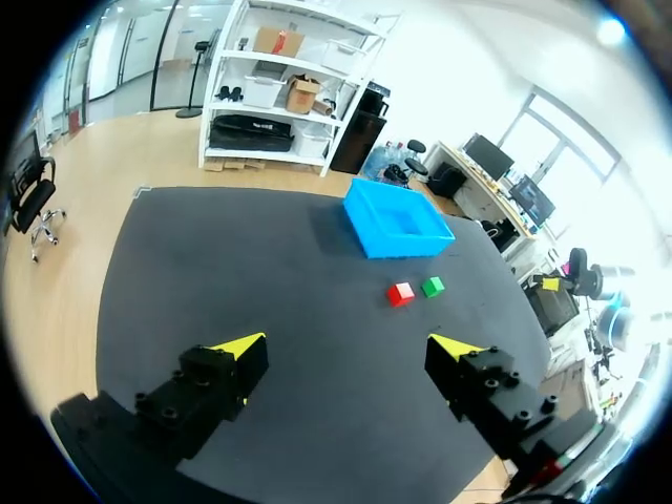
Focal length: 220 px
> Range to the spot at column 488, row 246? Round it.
76 centimetres.
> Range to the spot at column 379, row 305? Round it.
36 centimetres.
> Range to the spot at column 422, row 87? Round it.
180 centimetres.
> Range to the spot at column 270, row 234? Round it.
35 centimetres.
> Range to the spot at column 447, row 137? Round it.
243 centimetres.
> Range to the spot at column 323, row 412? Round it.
21 centimetres.
